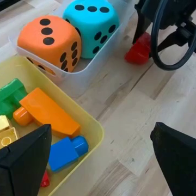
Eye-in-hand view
On which side, left or right, of the fingers is the orange die seen at 50,42? Answer in JSON. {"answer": "left"}
The distance from the gripper fingertips to the yellow tray seen at 92,128 is what, in inches? Answer in JSON. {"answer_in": 5.3}
So if I just push forward from here, do I pass within 2 in of the teal die seen at 92,19? Answer in JSON. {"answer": false}
What's the forward offset of the teal die seen at 92,19 from the fingertips along the tool axis, in inches? Answer in JSON. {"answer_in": 8.6}
in gripper-cam coordinates, is the orange die seen at 50,42 an up move or a down move? Answer in JSON. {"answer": "up"}
What's the along-axis gap between the gripper tips and the orange die seen at 50,42, in inches? Answer in JSON. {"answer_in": 6.9}
